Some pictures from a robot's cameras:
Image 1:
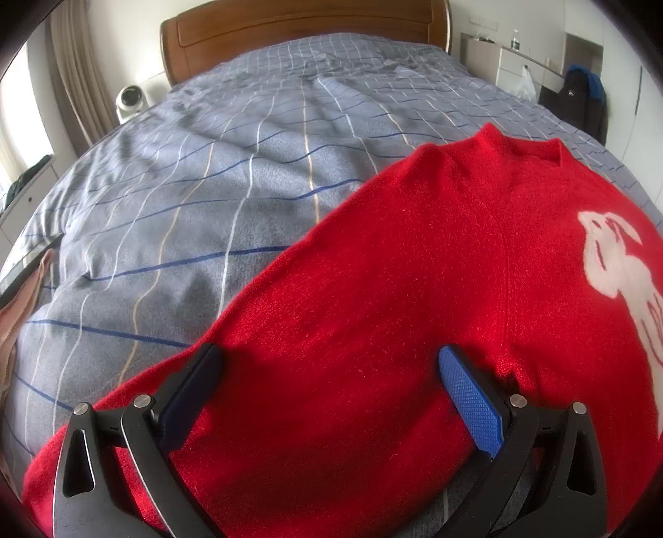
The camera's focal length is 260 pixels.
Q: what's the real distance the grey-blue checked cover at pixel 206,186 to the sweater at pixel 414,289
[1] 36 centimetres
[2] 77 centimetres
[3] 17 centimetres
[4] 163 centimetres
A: 3
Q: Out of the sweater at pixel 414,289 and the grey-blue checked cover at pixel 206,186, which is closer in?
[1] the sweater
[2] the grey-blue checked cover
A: 1
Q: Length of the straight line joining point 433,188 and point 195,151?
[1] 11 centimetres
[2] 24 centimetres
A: 2
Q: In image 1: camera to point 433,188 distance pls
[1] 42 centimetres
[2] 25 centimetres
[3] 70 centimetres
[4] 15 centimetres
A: 4
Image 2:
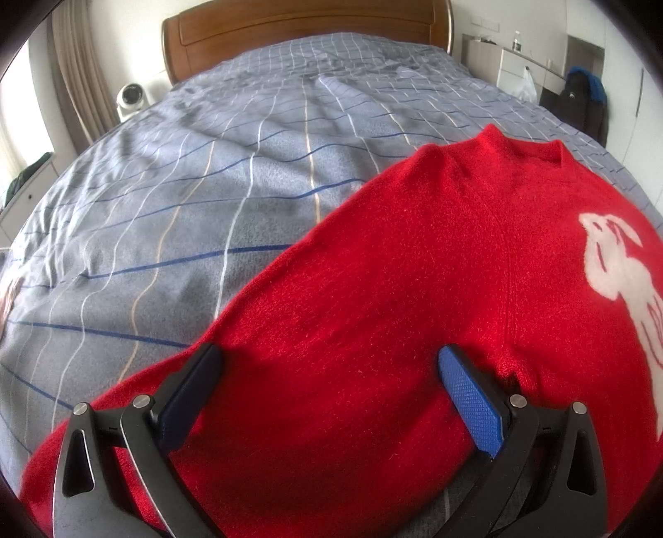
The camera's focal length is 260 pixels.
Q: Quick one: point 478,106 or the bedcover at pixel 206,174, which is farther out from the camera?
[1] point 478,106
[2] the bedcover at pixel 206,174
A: 1
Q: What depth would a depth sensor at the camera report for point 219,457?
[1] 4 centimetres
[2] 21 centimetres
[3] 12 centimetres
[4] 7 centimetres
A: 4
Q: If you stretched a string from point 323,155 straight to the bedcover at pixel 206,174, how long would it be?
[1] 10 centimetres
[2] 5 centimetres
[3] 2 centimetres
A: 1
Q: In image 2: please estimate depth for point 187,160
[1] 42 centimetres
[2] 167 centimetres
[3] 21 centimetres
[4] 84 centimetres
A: 3
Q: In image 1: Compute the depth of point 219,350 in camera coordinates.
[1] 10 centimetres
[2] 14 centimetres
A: 1
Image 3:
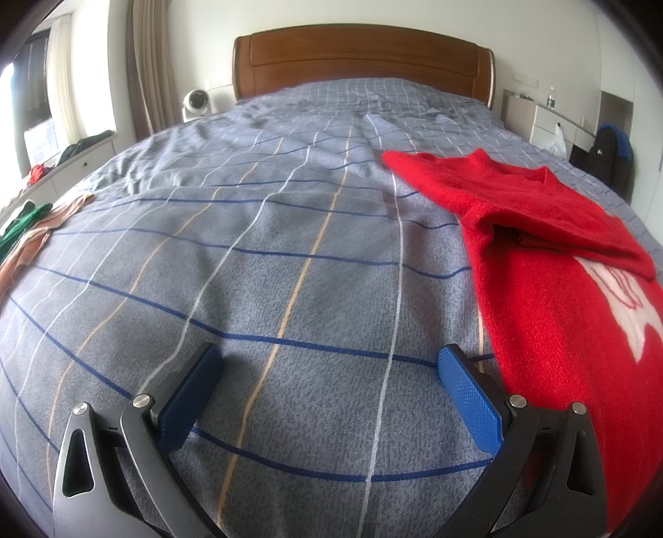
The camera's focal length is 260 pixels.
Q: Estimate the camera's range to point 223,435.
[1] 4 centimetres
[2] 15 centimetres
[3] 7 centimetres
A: 3
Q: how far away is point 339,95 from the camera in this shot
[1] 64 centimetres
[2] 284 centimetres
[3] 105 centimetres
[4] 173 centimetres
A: 3
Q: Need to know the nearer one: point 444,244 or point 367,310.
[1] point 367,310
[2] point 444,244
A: 1
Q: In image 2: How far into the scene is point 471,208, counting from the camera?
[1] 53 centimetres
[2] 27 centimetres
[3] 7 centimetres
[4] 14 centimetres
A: 4
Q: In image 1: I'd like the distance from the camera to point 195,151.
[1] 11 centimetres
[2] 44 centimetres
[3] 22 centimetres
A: 3
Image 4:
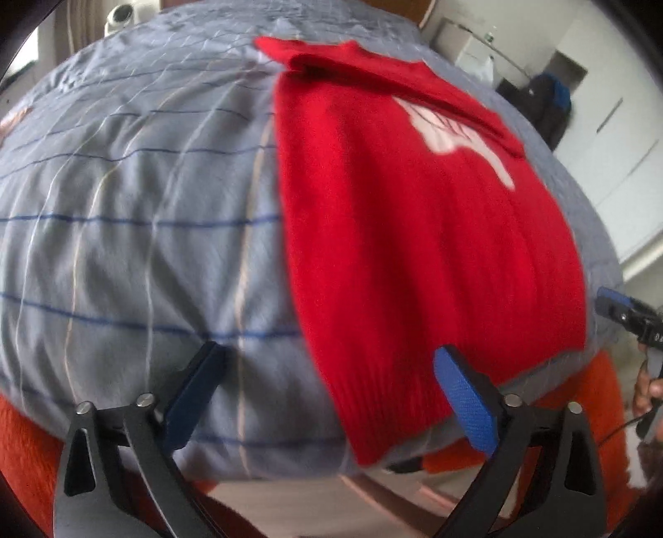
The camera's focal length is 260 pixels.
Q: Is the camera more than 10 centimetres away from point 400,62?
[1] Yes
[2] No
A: 1
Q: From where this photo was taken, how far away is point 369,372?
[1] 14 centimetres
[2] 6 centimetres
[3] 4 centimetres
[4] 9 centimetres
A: 4
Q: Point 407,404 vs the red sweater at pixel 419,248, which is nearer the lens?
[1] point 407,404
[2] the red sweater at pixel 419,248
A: 1
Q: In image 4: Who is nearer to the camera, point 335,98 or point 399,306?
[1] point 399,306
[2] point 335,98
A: 1
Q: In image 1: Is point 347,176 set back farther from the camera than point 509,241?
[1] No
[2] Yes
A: 2
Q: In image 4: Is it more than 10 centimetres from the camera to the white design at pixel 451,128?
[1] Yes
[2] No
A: 1
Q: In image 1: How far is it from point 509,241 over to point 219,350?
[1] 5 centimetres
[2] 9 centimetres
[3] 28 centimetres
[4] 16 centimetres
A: 4
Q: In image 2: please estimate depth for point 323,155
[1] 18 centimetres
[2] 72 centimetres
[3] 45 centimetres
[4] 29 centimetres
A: 1
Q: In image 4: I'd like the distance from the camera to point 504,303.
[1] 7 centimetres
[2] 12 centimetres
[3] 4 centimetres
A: 2
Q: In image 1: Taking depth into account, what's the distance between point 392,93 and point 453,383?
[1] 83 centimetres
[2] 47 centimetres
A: 2
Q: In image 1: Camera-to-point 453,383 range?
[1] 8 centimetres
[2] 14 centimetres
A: 1
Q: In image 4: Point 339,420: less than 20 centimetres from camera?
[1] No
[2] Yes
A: 2
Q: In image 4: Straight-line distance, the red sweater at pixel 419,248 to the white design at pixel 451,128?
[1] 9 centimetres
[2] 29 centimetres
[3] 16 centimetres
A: 3
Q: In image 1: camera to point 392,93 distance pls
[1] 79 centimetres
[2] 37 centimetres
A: 2
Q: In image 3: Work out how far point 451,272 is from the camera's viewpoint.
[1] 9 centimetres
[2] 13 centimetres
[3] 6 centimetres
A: 2
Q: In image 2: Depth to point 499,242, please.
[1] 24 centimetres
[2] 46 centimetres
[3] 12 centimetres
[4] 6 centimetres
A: 3
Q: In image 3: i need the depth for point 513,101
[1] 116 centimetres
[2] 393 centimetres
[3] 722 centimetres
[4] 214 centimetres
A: 1
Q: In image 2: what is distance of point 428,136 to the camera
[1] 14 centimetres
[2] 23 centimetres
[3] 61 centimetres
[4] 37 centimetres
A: 2
